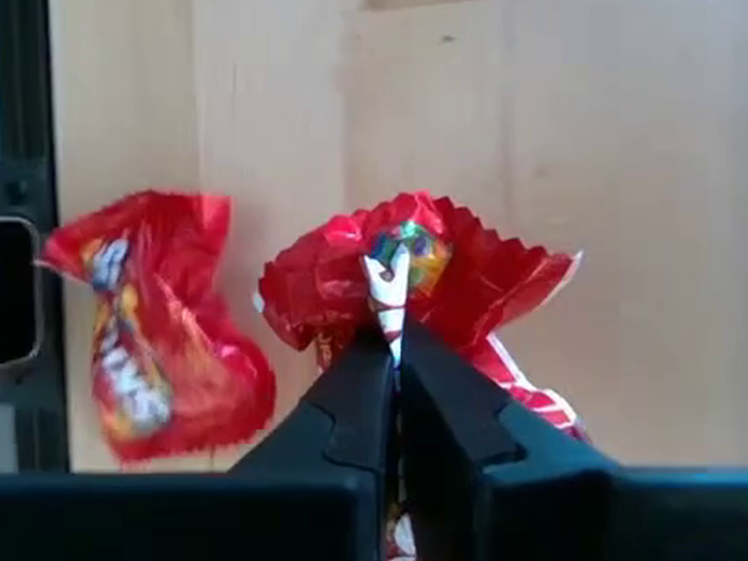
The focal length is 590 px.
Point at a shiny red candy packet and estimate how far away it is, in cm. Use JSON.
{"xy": [183, 375], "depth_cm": 14.8}
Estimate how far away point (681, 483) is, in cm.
3.5
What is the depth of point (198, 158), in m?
0.174
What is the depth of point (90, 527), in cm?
3.4
